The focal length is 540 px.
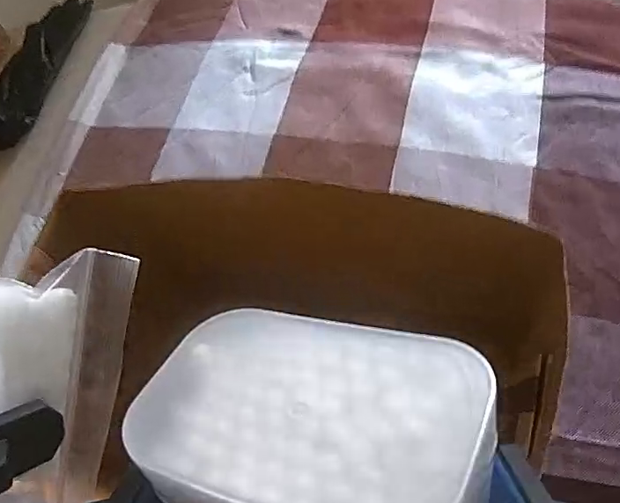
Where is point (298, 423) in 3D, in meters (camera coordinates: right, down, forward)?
(-0.002, 0.031, 0.095)

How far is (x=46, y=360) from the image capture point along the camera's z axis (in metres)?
0.130

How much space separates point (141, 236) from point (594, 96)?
34.1cm

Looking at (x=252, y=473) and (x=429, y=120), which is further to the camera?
(x=429, y=120)

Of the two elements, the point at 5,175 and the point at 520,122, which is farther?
the point at 5,175

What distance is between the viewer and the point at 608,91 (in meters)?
0.367

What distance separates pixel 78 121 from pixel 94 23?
0.164 m

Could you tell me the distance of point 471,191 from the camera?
36.8cm

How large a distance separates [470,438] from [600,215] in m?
0.306

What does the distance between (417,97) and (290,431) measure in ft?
1.183

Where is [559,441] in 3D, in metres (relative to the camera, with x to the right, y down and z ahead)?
(0.152, 0.114, 0.289)

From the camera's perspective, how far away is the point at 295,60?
17.96 inches

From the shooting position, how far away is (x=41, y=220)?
0.467 meters

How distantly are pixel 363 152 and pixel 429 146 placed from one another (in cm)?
5.0

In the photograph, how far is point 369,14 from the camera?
0.455m

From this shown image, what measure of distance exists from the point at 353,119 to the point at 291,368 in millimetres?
340

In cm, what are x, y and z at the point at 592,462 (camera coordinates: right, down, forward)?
(17.1, 12.5, 27.8)

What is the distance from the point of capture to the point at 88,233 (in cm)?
26.3

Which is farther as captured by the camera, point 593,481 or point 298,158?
point 298,158

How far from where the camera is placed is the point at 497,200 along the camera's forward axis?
1.179 ft

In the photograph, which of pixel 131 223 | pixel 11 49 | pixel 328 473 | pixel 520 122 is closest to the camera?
pixel 328 473

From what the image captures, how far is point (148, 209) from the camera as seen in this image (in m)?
0.253

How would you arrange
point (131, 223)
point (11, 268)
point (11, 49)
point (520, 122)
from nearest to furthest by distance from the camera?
1. point (131, 223)
2. point (520, 122)
3. point (11, 268)
4. point (11, 49)
